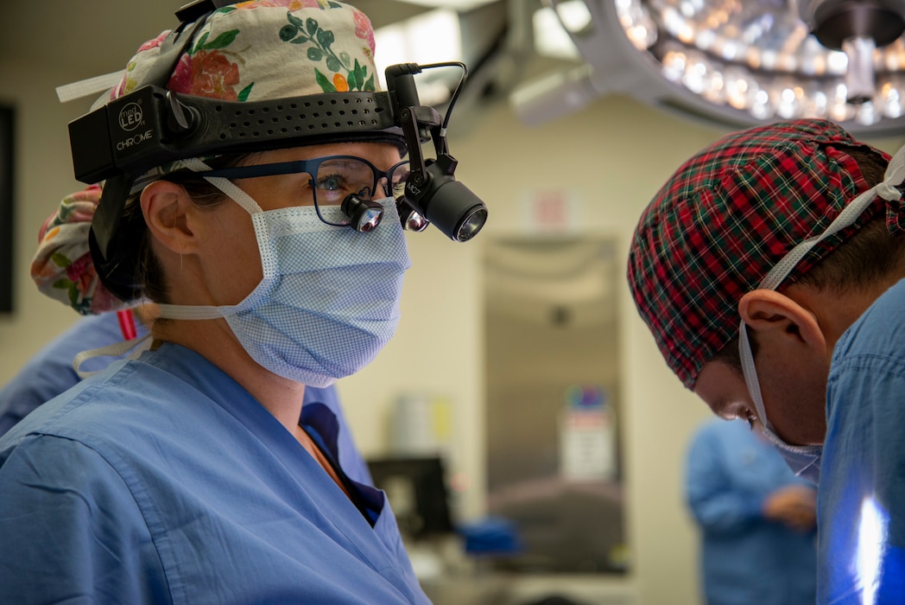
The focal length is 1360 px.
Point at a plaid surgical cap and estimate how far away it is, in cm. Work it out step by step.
Location: (737, 230)
Edge pixels: (647, 324), (839, 127)
Apparent size = √((839 - 647)² + (324 - 127)²) = 275 px
Actual size ≈ 18.6 cm
Depth = focal length × actual size / apparent size = 1360 × 18.6 / 275 = 92.0 cm
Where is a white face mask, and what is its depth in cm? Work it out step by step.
Location: (314, 290)
Edge pixels: (162, 316), (408, 260)
Apparent size = √((408 - 162)² + (316 - 260)²) = 252 px
Actual size ≈ 17.4 cm
Depth = focal length × actual size / apparent size = 1360 × 17.4 / 252 = 93.9 cm
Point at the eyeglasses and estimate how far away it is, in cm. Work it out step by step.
Location: (333, 185)
Edge pixels: (199, 172), (403, 192)
Apparent size = √((403 - 199)² + (192 - 172)²) = 205 px
Actual size ≈ 14.2 cm
Depth = focal length × actual size / apparent size = 1360 × 14.2 / 205 = 94.2 cm
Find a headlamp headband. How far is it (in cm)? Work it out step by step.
Location: (215, 128)
Edge pixels: (72, 141), (392, 111)
Apparent size = √((392 - 72)² + (141 - 111)²) = 321 px
Actual size ≈ 21.5 cm
Depth = focal length × actual size / apparent size = 1360 × 21.5 / 321 = 91.1 cm
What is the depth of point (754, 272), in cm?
89.8
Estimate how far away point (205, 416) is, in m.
0.901
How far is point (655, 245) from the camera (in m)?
0.953
